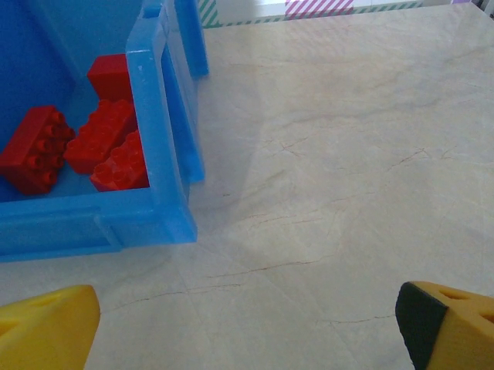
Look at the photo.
alignment offset from the tool axis to the red legos seen at 73,145:
4.9 inches to the left / 0.1 inches up.
the red legos seen at 73,145 distance along gripper axis:
5.6 inches.
